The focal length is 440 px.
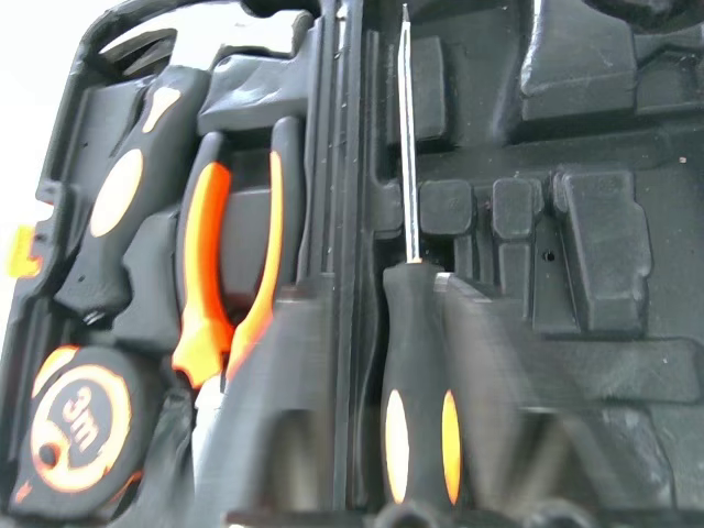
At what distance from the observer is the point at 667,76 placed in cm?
13.9

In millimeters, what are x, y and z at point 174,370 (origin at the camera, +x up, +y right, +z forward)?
(-38, -64, 157)

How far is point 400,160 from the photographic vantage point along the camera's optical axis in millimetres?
160

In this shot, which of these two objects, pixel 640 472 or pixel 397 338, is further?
pixel 397 338

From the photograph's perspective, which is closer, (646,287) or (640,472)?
(640,472)

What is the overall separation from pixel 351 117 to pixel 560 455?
12.6cm

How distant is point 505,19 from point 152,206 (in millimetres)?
157

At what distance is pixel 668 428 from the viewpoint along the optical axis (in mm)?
124

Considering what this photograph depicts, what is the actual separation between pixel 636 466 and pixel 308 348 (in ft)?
0.176

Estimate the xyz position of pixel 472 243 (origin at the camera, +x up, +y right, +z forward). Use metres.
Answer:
(0.007, 0.038, 0.138)

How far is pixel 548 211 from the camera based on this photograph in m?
0.138

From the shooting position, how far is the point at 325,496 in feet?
0.233

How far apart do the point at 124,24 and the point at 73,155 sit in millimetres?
69

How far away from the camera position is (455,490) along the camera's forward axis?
120 mm

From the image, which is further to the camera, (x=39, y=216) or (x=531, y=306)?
(x=39, y=216)

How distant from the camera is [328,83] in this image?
0.164 metres

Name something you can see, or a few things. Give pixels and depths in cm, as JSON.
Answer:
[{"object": "slim orange-and-black screwdriver", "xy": [416, 429], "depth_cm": 12.5}]

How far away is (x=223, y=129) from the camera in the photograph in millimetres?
180
